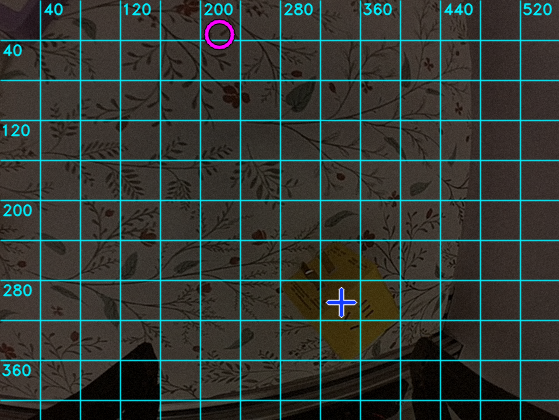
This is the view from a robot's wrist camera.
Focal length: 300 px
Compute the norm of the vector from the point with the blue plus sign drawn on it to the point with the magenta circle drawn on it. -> Approx. 7.9 inches.
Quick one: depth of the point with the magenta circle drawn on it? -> Approx. 7.2 inches.
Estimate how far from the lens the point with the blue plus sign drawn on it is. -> Approx. 7.3 inches.
